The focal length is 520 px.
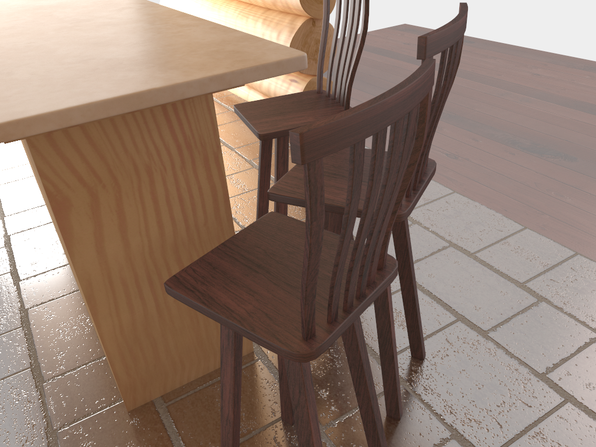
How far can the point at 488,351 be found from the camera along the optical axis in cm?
207

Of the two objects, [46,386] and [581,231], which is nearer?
[46,386]

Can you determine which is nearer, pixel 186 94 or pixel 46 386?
pixel 186 94

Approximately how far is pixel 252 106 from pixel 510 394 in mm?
1523

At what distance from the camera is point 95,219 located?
5.11 feet

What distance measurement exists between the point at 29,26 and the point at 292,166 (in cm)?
200

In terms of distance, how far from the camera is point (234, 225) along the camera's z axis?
3.03 meters

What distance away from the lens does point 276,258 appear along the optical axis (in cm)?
125

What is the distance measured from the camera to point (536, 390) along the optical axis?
1898 mm

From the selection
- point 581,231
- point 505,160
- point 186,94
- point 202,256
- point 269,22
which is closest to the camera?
point 186,94

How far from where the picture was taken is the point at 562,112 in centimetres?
414

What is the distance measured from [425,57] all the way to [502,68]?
4646 millimetres

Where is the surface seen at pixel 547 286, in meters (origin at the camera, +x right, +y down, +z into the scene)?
(1.15, 0.29, 2.38)

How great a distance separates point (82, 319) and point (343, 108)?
1.53 metres

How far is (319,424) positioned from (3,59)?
1550mm

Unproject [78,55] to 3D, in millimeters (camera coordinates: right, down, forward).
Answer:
(-623, -476, 1463)

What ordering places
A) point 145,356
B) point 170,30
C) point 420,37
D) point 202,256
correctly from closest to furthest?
point 420,37
point 202,256
point 170,30
point 145,356

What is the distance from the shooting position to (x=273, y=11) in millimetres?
3990

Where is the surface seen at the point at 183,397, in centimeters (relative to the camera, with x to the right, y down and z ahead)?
(-44, 67, 198)

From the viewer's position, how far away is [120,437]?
1.85 m

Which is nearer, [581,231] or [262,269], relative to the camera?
[262,269]

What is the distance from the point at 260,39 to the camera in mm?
1470

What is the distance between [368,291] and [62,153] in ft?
3.04
